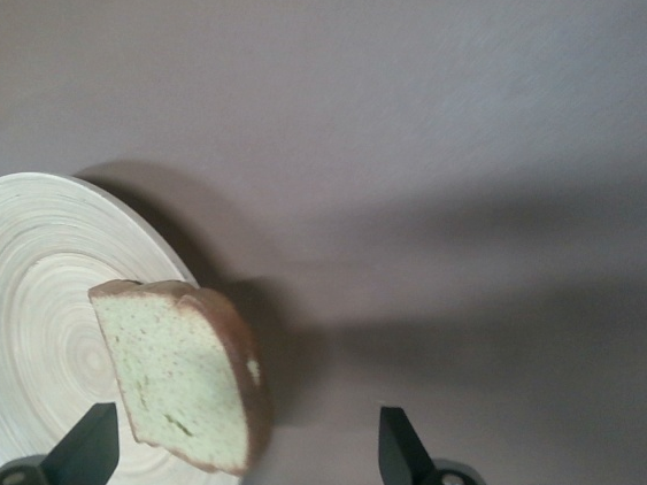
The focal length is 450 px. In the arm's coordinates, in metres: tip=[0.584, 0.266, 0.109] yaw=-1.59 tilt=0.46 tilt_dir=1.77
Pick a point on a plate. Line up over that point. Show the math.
Plate: at (32, 239)
Where the gripper would land: (344, 319)
Error right in the picture ≈ -0.232 m
Error up in the picture ≈ 0.038 m
Picture right, in the arm's axes = (cos(yaw), sin(yaw)) = (cos(-1.59), sin(-1.59)) = (-0.019, -1.000)
Picture up, in the arm's axes = (-sin(yaw), cos(yaw)) = (1.000, -0.019)
Move = error right × picture right + error up × picture up = -0.232 × (-0.019, -1.000) + 0.038 × (1.000, -0.019) = (0.042, 0.231) m
Target = tip + move = (0.584, 0.266) + (0.042, 0.231) = (0.626, 0.497) m
Distance to move = √(0.042² + 0.231²) = 0.235 m
Lined up before the move (within 0.02 m)? 0.235 ≥ 0.02, so no
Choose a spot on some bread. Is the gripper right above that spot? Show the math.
Bread: at (183, 348)
Where the gripper would land: (344, 319)
Error right in the picture ≈ -0.077 m
Error up in the picture ≈ -0.010 m
Picture right, in the arm's axes = (cos(yaw), sin(yaw)) = (cos(-1.59), sin(-1.59)) = (-0.019, -1.000)
Picture up, in the arm's axes = (-sin(yaw), cos(yaw)) = (1.000, -0.019)
Move = error right × picture right + error up × picture up = -0.077 × (-0.019, -1.000) + (-0.010) × (1.000, -0.019) = (-0.009, 0.077) m
Target = tip + move = (0.584, 0.266) + (-0.009, 0.077) = (0.575, 0.343) m
Distance to move = √((-0.009)² + 0.077²) = 0.078 m
Lined up (within 0.02 m)? 0.078 ≥ 0.02, so no
